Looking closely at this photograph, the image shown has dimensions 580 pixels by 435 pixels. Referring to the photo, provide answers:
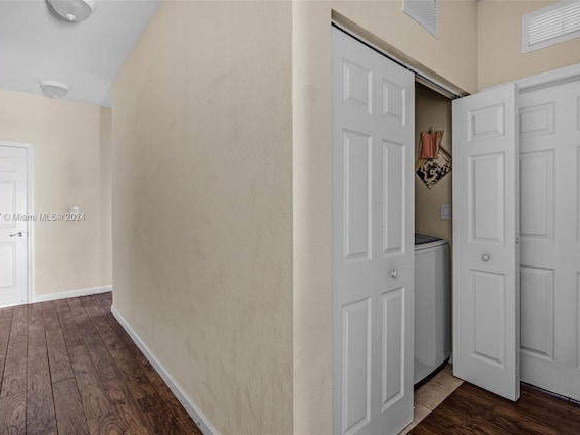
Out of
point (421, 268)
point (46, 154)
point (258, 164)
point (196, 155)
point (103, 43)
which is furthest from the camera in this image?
point (46, 154)

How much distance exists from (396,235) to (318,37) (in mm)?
1022

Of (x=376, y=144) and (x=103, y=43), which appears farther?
(x=103, y=43)

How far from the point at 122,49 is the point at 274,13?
7.68ft

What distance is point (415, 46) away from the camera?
174 centimetres

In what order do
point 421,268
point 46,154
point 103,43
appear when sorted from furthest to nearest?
point 46,154
point 103,43
point 421,268

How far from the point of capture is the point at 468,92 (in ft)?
7.42

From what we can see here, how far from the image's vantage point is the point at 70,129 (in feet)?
14.4

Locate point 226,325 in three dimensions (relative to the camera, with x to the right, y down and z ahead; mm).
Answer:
(-318, 535, 1587)

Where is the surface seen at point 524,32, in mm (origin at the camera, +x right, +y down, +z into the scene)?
(1550, -1228, 2178)

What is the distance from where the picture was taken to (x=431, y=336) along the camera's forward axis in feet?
7.57

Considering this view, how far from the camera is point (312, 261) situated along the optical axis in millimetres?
1250

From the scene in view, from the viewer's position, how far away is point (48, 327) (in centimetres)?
328

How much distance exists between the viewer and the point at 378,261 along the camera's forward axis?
1.59 meters

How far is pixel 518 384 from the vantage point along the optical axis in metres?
2.06

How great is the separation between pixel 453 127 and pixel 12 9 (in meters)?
3.32

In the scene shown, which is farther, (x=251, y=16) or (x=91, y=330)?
(x=91, y=330)

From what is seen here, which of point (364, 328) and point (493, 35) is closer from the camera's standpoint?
point (364, 328)

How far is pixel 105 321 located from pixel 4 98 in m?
3.08

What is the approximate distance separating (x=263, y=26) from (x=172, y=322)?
1870 millimetres

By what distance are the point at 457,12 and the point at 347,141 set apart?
4.99ft

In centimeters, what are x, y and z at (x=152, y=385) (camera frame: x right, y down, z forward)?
(-96, 117, 222)

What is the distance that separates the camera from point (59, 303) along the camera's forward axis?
4115 mm
